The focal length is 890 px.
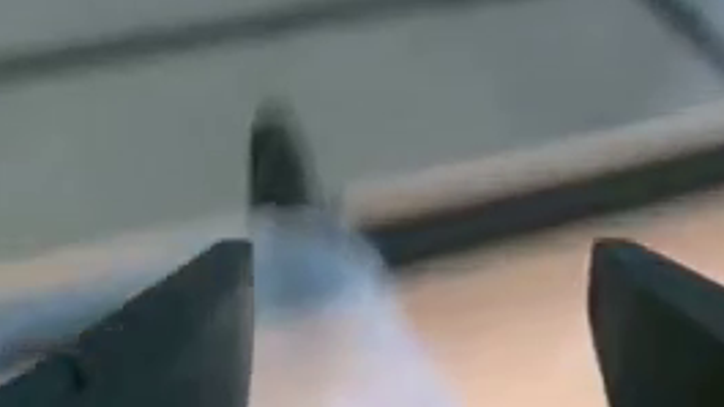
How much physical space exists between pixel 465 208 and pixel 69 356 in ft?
0.898

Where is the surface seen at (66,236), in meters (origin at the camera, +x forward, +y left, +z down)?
(1.502, 0.501, 0.054)

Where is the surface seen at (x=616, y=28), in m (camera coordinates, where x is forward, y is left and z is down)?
(1.986, -0.574, -0.397)

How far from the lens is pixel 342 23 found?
1.968 metres

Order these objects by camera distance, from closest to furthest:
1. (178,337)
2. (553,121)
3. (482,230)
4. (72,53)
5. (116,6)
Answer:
(178,337) → (482,230) → (553,121) → (72,53) → (116,6)

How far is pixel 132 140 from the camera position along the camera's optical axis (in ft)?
5.496

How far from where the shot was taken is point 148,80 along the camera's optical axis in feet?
5.926

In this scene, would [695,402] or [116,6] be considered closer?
[695,402]

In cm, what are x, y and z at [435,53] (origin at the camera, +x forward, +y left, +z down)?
(189.7, -15.8, -32.6)

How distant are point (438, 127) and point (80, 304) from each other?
4.982ft

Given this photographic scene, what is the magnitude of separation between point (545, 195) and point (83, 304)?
187 millimetres

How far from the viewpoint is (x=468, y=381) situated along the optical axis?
0.987 ft

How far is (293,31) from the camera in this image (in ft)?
6.386

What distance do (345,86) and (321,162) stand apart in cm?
23.7

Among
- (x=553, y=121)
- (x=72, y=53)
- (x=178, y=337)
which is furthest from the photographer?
(x=72, y=53)

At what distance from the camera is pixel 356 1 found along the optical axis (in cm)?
203.5

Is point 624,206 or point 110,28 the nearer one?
point 624,206

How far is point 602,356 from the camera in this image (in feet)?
0.341

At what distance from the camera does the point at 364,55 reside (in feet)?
6.178

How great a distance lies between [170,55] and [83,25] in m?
0.242

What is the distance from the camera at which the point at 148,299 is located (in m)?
0.088

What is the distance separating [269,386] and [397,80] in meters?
1.562

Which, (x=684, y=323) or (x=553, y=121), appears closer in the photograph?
(x=684, y=323)
